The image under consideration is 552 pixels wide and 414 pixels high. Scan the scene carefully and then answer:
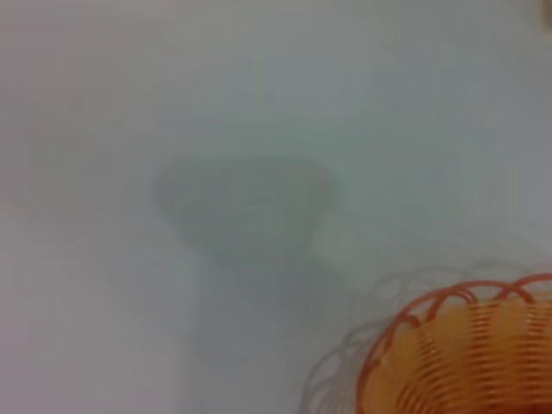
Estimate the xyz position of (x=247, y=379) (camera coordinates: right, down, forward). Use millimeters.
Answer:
(-12, 87, 270)

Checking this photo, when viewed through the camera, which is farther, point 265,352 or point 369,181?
point 369,181

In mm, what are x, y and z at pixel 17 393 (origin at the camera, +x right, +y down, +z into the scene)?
(-124, 91, 261)

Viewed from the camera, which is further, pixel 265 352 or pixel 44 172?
pixel 44 172

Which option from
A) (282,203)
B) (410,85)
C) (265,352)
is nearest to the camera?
(265,352)

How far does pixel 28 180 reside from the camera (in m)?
0.312

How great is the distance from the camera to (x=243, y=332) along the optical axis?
0.919ft

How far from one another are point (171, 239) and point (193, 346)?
62 mm

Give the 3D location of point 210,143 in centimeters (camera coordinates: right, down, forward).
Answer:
(-3.7, -4.2, 33.1)

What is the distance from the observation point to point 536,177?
334mm

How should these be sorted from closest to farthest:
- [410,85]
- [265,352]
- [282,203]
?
[265,352] < [282,203] < [410,85]

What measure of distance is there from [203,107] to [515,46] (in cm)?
22.9

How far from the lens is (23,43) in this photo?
356 millimetres

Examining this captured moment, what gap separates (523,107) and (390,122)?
94mm

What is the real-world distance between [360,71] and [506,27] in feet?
0.397

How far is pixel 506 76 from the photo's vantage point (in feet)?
1.210

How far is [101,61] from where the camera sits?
353mm

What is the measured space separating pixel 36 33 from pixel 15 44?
0.051 feet

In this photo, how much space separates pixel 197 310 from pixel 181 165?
0.300 ft

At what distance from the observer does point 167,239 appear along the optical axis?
0.987 feet

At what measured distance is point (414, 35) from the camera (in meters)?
0.380

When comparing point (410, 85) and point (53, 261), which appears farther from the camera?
point (410, 85)

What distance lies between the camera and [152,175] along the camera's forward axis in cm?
31.8
